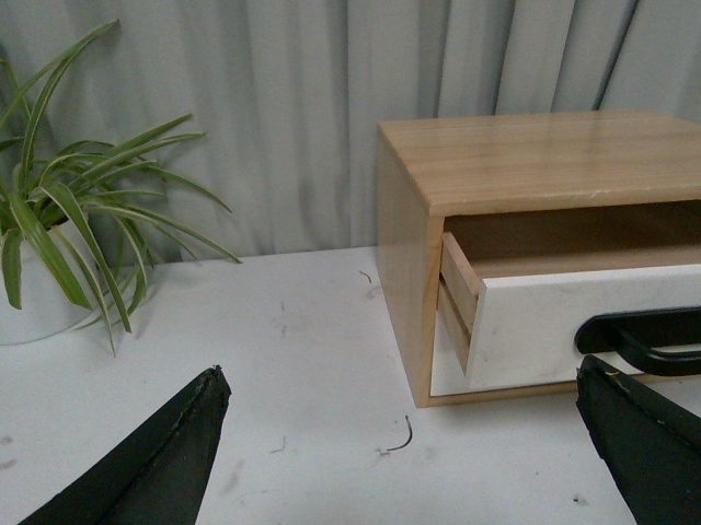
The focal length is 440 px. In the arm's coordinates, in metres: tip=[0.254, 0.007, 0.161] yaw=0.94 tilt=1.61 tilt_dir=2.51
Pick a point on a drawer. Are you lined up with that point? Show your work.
Drawer: at (548, 329)
Spot straight below the gripper: below the picture
Error right in the picture ≈ 0.108 m
Error up in the picture ≈ 0.126 m
Picture right, in the arm's axes = (cos(yaw), sin(yaw)) = (cos(0.94), sin(0.94)) = (0.590, 0.808)
Picture up, in the arm's axes = (-sin(yaw), cos(yaw)) = (-0.808, 0.590)
Move = error right · picture right + error up · picture up = 0.108 · (0.590, 0.808) + 0.126 · (-0.808, 0.590) = (-0.038, 0.162) m
New position = tip + move = (0.254, 0.007) + (-0.038, 0.162) = (0.216, 0.169) m
Length of the move = √((-0.038)² + 0.162²) = 0.166 m
Lined up (within 0.02 m)? 0.166 ≥ 0.02, so no
